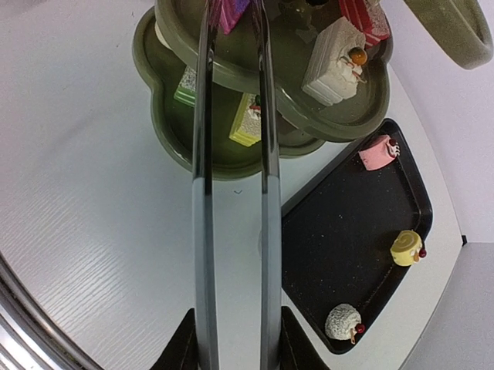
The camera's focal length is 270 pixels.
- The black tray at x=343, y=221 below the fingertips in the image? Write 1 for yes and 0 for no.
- 0.
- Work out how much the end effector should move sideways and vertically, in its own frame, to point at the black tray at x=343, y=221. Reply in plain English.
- To center the black tray at x=343, y=221 on the tool axis, the gripper moves 149 millimetres right and 117 millimetres down.
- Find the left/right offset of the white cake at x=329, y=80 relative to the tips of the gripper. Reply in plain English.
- Centering the tool tip on the white cake at x=329, y=80 calls for a sideways translation of 62 millimetres right.
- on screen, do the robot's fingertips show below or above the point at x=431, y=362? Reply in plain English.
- The robot's fingertips appear above the point at x=431, y=362 in the photo.
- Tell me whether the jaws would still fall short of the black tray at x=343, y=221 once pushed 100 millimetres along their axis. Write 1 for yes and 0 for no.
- 1
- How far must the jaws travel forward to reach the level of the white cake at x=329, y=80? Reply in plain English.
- Measured along the approach axis, the fingertips are short of the white cake at x=329, y=80 by 118 millimetres.
